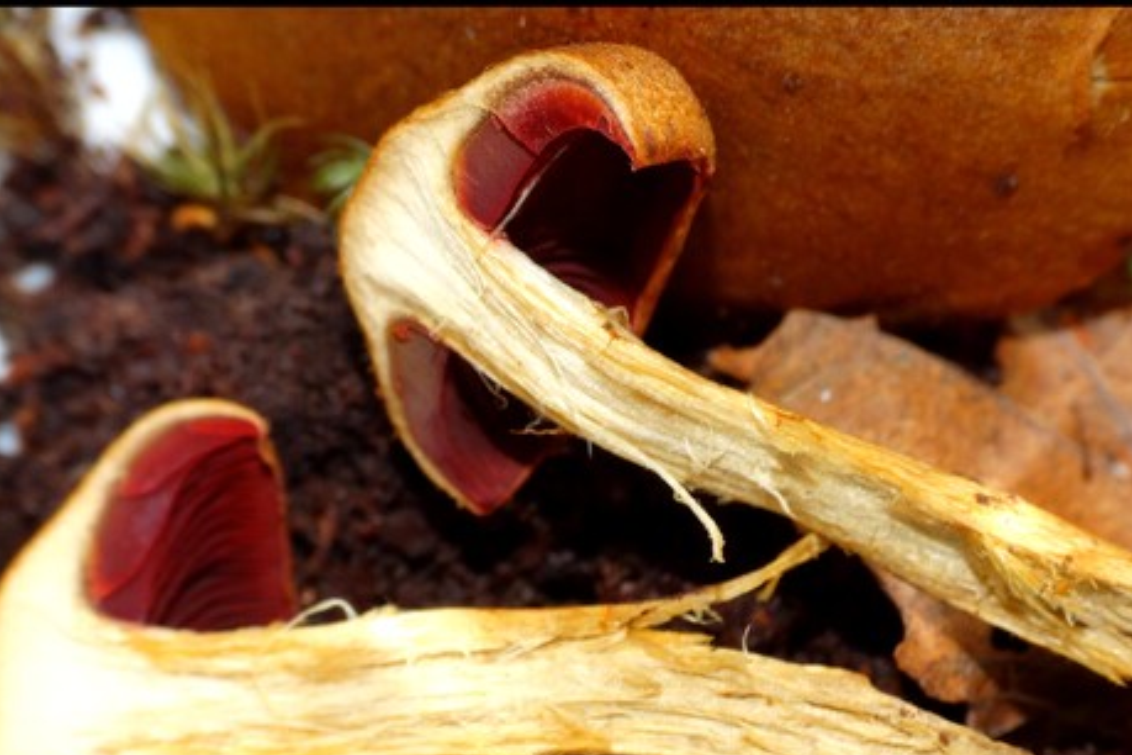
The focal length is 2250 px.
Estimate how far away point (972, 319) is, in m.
0.12
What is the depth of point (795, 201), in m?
0.11
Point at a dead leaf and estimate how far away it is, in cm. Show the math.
Location: (906, 425)
Edge pixels: (832, 317), (1019, 716)
Span in the image = √((1019 − 832)² + (716 − 317)²) = 441 px
Real span ≈ 2.2 cm
Depth = focal length × real span / span in the image = 2250 × 2.2 / 441 = 11.2 cm
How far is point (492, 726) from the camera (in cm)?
10.4
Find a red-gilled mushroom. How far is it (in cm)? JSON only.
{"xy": [270, 706], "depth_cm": 10.7}
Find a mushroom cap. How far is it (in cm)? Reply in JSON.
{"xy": [85, 692], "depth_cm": 10.8}
